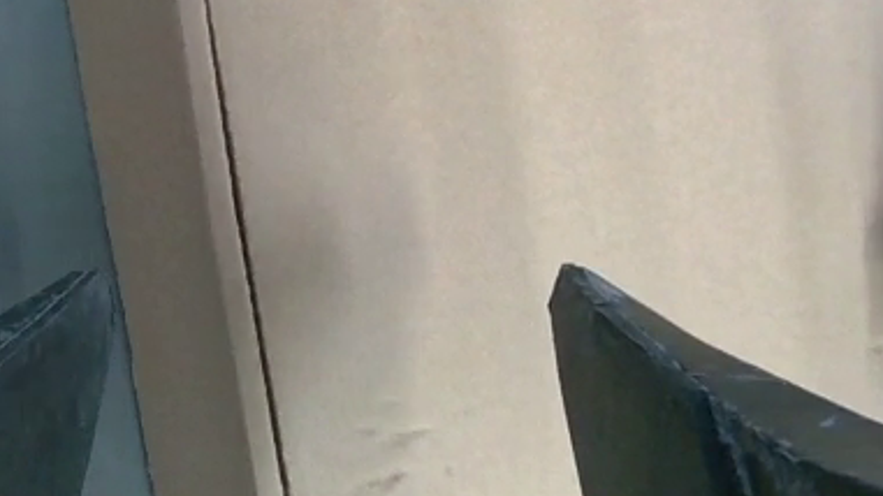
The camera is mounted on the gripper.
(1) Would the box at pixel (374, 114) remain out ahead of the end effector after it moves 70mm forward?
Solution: nope
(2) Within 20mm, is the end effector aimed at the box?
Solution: yep
